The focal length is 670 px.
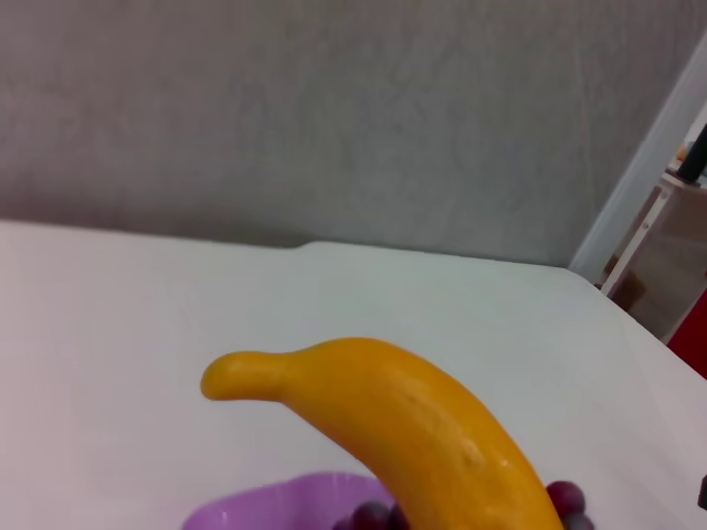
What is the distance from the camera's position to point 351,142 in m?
0.608

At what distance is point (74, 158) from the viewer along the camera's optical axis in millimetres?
542

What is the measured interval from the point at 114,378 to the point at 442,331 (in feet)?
0.964

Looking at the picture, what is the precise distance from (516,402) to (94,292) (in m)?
0.327

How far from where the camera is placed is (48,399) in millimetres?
367

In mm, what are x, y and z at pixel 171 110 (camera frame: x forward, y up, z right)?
(540, 126, -139)

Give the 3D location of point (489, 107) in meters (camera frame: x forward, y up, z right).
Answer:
(0.636, 0.151, 0.135)

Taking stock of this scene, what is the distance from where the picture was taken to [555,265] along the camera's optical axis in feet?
2.741

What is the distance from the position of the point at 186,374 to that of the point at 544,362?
337 mm

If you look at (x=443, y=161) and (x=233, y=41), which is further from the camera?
(x=443, y=161)

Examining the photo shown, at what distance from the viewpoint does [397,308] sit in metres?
0.597

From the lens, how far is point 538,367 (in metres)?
0.601

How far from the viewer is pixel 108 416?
371 mm

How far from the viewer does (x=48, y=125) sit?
52.5cm

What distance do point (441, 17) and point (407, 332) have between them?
0.266m

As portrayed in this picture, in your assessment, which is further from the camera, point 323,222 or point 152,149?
point 323,222

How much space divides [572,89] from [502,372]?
29.3 centimetres

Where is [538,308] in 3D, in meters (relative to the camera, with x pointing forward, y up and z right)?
(0.712, -0.043, 0.203)

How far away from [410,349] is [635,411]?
21.4 cm

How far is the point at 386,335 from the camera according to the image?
55.4cm

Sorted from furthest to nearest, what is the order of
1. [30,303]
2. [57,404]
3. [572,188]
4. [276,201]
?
[572,188] → [276,201] → [30,303] → [57,404]

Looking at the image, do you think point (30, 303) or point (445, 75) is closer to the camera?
point (30, 303)

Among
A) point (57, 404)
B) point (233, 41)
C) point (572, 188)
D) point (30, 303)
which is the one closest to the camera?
point (57, 404)
